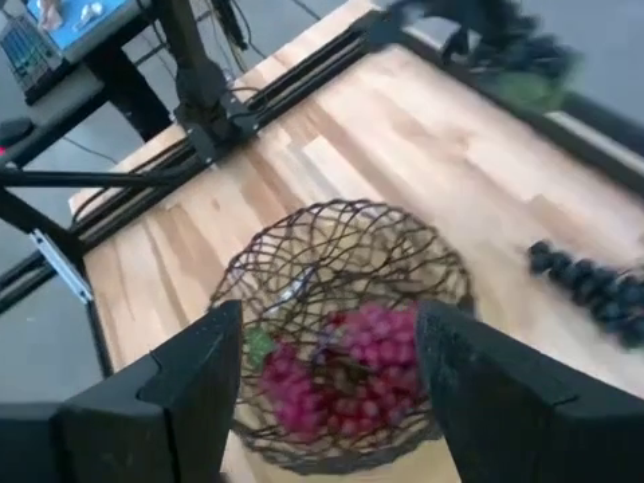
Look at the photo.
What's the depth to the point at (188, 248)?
73.2 cm.

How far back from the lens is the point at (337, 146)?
74.9 cm.

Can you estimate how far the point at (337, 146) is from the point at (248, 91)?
27.8 cm.

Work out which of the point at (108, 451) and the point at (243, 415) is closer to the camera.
The point at (108, 451).

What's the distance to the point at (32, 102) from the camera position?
109.9 cm.

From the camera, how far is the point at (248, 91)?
89.9 cm.

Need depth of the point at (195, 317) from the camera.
65.8 cm.

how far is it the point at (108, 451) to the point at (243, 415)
52.1 cm.

